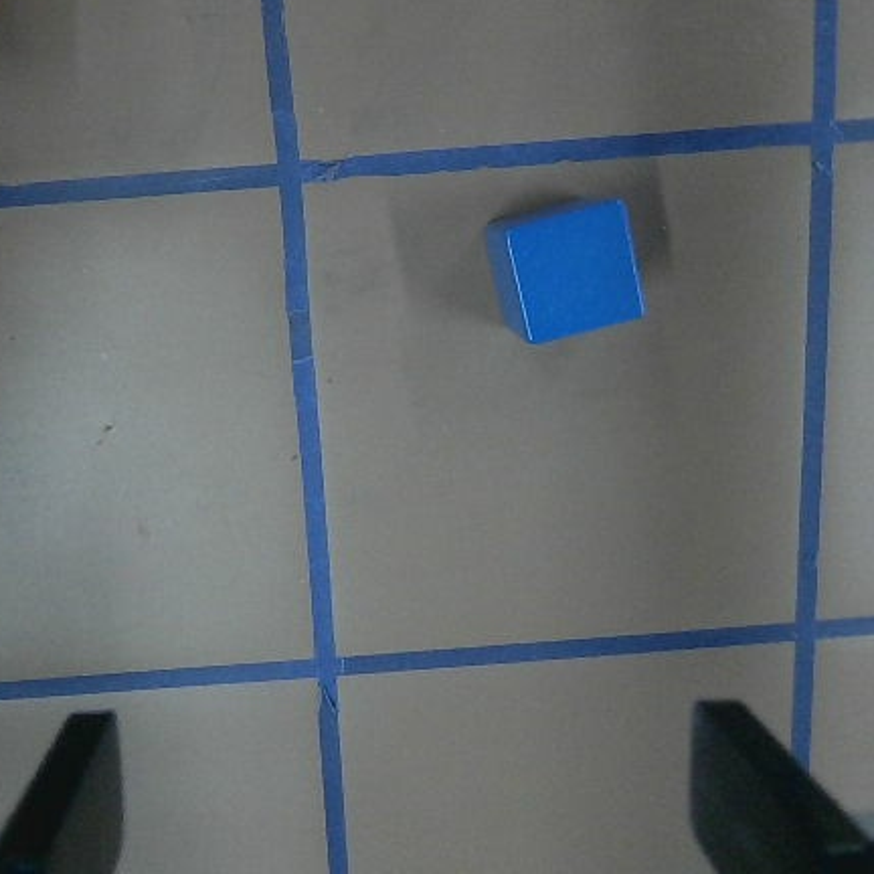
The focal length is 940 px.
Prompt: tcp to the blue block along the approach axis, how far
Reply in plain English.
Response: In the pointing direction, the distance still to close between the jaws and the blue block is 227 mm.

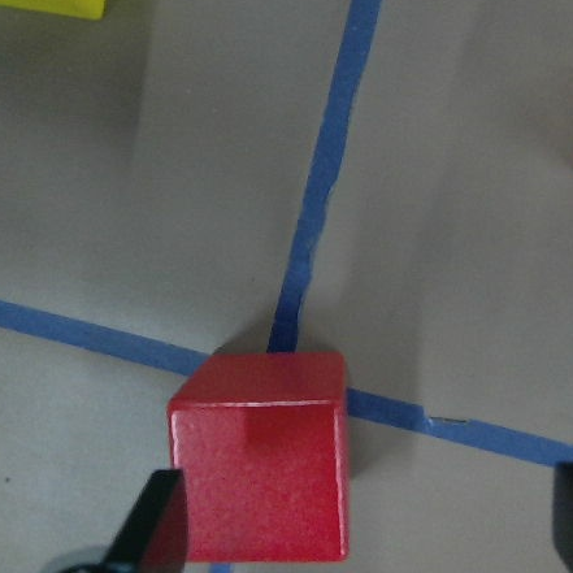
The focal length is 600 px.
Prompt: tcp to the red block at 260,471 along the approach axis, how far
Reply in plain English.
Response: In the pointing direction, the distance still to close between the jaws and the red block at 260,471 is 9 mm.

